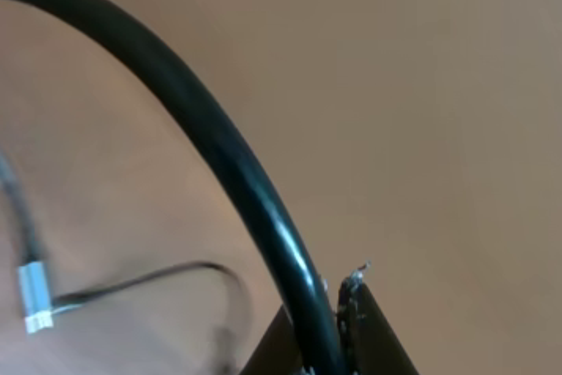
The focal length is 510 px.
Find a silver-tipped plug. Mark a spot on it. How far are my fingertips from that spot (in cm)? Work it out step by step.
Where the fingertips would meet: pixel (333, 303), depth ≈ 9.5 cm
Silver-tipped plug: pixel (33, 287), depth ≈ 38.8 cm
Ahead = object depth − fingertip depth = 38.8 − 9.5 = 29.3 cm
Right of the fingertips ≈ -23.2 cm
Down from the fingertips ≈ 9.3 cm
Straight-line distance = √(ahead² + right² + down²) = √(29.3² + (-23.2)² + 9.3²) = 38.5 cm
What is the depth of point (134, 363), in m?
0.42
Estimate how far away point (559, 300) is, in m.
0.49
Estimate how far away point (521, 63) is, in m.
0.38
